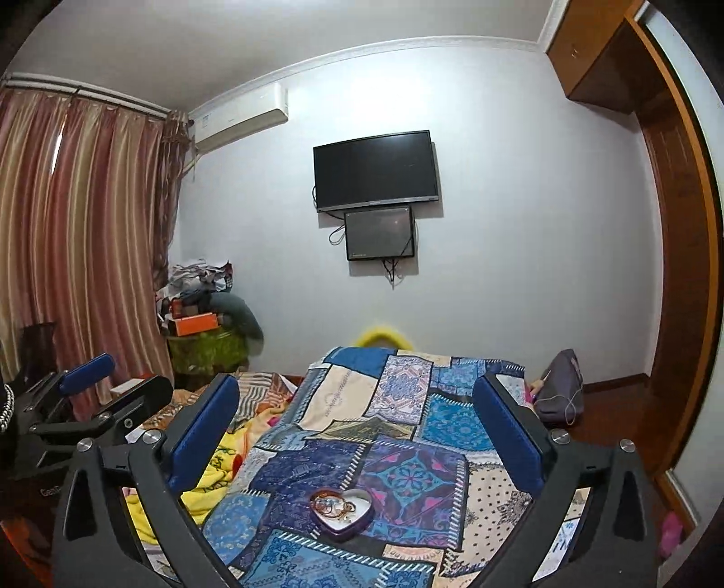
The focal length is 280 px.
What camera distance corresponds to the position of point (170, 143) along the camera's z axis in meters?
1.792

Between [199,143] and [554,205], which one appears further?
[199,143]

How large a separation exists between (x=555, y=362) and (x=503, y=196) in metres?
1.060

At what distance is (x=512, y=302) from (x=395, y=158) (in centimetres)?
109.5

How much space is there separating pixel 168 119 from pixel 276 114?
1.167m

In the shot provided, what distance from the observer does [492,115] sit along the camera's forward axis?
4.298 ft

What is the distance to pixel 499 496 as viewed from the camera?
0.340 meters

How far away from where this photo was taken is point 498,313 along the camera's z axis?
1.503m

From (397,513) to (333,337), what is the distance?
4.872 feet

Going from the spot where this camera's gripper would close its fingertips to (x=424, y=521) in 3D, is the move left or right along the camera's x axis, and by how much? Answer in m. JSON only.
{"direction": "right", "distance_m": 0.114}

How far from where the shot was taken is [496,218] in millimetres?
1425

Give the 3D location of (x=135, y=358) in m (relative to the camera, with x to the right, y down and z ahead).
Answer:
(-1.486, 0.406, 1.464)

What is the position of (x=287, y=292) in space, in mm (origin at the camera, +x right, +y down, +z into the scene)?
(-445, -43, 1868)

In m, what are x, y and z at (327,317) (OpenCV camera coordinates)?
(-0.161, 0.120, 1.813)

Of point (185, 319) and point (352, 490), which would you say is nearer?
point (352, 490)

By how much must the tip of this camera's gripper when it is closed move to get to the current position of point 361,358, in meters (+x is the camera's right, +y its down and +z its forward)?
(0.030, 0.179, 0.875)

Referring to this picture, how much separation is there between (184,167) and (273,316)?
164.5 cm

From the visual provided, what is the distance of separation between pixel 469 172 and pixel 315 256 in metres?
1.101

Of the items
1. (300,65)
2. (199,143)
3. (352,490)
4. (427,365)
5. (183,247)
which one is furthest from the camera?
(183,247)

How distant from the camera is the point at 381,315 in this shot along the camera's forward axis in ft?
5.619

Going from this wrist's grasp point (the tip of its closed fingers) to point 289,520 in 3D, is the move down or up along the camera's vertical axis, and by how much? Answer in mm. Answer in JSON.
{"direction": "down", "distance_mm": 316}

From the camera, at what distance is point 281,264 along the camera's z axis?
6.080 feet

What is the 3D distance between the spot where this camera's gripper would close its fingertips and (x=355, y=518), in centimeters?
35.5

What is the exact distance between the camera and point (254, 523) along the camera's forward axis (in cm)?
34.8

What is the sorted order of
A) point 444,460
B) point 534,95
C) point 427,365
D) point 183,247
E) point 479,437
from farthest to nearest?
point 183,247, point 534,95, point 427,365, point 479,437, point 444,460

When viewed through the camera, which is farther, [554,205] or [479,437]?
[554,205]

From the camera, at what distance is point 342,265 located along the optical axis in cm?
173.4
